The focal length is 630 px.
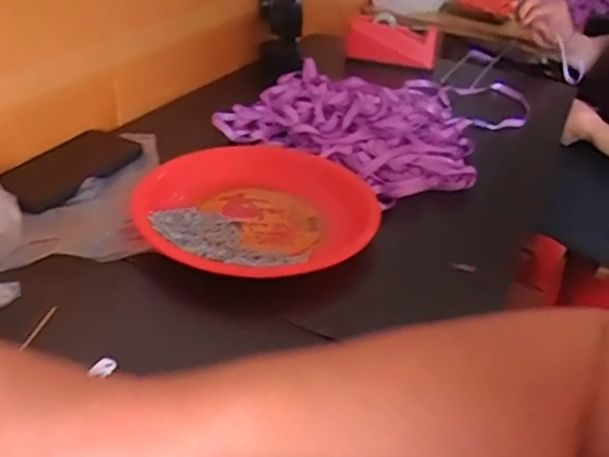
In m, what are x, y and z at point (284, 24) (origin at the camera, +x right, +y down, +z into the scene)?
(-0.031, -0.319, 0.986)

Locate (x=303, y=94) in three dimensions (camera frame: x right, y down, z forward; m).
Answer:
(-0.002, -0.167, 0.781)

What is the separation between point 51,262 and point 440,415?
1.236ft

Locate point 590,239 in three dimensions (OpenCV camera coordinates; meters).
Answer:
(0.490, 0.020, 1.078)

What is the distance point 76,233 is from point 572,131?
836 millimetres

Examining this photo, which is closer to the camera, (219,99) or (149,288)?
(149,288)

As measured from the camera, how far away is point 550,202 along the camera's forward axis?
1.088 metres

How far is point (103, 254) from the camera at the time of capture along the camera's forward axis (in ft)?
1.777

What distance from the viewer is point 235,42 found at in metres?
0.997

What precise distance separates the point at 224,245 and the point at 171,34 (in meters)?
0.383

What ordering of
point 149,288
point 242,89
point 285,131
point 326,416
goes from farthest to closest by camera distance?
point 242,89
point 285,131
point 149,288
point 326,416

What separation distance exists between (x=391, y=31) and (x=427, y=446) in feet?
2.923

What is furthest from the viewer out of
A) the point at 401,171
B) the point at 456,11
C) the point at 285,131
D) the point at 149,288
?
the point at 456,11

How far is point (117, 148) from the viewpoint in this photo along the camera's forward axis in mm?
726

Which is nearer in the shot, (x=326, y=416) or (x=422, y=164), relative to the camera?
(x=326, y=416)

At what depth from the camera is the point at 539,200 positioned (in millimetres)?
1103

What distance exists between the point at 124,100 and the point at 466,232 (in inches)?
31.16

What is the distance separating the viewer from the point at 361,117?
76.6 cm

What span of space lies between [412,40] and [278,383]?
87.8cm

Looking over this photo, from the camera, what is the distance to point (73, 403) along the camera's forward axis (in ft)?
0.763

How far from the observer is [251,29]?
1.006 metres

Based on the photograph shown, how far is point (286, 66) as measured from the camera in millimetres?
1018

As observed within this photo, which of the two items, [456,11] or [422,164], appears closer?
[422,164]
